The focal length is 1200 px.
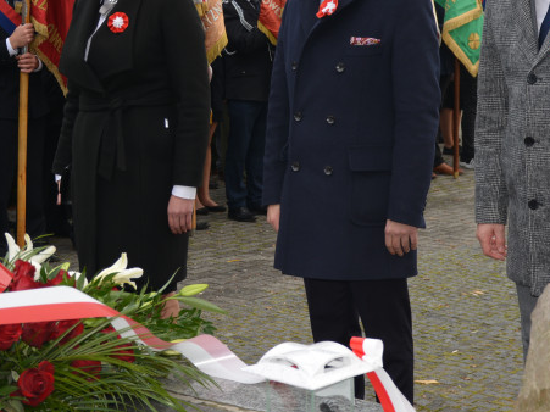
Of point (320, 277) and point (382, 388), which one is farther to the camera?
point (320, 277)

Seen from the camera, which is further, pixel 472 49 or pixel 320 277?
pixel 472 49

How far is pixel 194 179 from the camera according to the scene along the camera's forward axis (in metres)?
4.80

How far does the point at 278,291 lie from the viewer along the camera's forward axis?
758 cm

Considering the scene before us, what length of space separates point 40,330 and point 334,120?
4.20ft

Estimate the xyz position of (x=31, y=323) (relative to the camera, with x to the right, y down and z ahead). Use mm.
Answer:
(-770, 371, 3794)

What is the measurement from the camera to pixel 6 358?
3793mm

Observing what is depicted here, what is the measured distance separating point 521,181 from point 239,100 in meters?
6.95

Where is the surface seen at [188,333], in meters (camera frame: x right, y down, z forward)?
(-0.32, 0.47, 4.47)

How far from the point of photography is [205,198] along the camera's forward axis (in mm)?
10568

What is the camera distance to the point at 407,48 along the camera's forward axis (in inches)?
165

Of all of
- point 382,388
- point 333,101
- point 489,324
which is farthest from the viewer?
point 489,324

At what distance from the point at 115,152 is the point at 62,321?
3.18ft

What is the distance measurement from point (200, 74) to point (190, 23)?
0.21 meters

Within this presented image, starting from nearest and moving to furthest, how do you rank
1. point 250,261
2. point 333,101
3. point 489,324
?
point 333,101, point 489,324, point 250,261

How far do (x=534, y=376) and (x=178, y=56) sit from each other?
8.40ft

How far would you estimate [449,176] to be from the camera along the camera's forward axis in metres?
12.5

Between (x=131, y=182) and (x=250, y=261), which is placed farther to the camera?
(x=250, y=261)

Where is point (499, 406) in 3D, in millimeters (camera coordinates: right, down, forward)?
(981, 876, 5238)

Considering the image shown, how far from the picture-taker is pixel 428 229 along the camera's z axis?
382 inches

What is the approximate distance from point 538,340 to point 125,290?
242cm

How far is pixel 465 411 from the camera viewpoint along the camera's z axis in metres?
5.18

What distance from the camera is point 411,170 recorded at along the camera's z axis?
4171 millimetres
